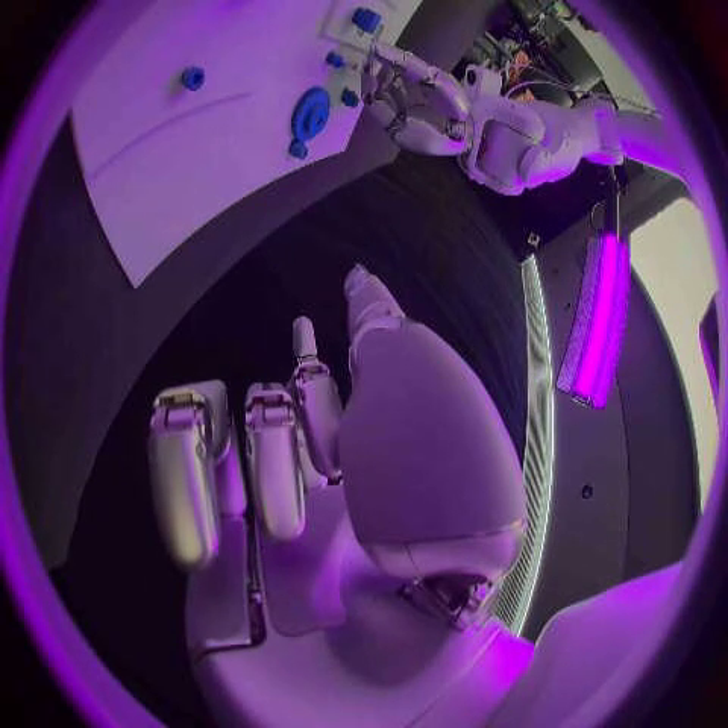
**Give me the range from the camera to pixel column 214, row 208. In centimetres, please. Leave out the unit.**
17.3

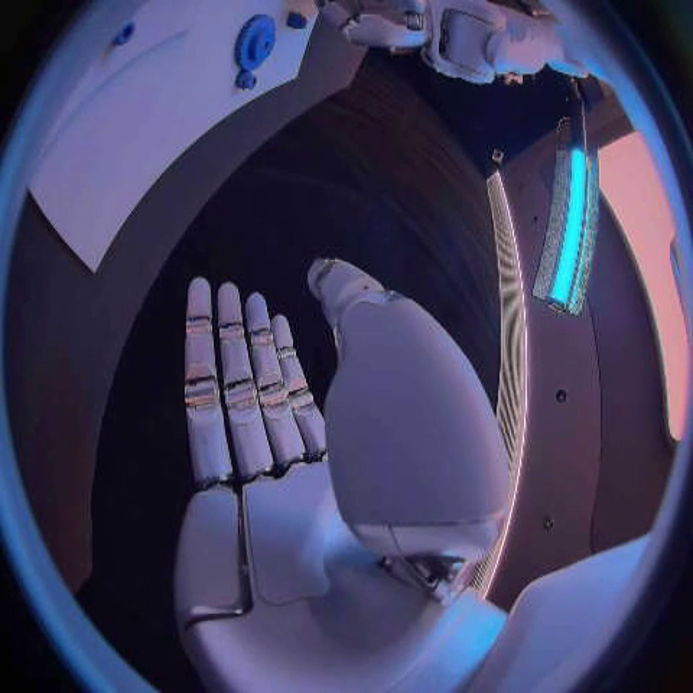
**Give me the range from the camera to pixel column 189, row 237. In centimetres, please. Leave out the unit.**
23.4

